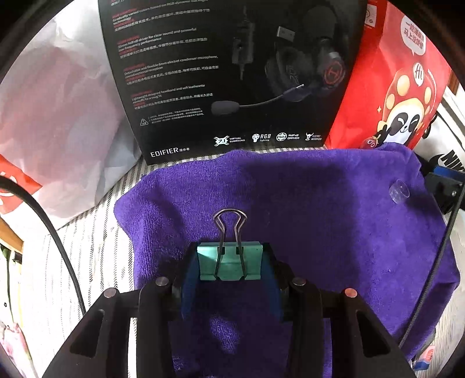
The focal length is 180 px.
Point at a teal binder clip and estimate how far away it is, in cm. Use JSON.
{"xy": [225, 261], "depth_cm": 10.6}
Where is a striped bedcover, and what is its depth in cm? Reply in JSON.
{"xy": [99, 248], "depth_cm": 12.8}
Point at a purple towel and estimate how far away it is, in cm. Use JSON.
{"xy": [325, 210], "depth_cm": 14.1}
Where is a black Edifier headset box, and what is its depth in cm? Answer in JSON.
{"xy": [210, 76], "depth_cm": 10.9}
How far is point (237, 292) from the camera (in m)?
0.11
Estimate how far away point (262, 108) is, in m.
0.14
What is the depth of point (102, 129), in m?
0.11
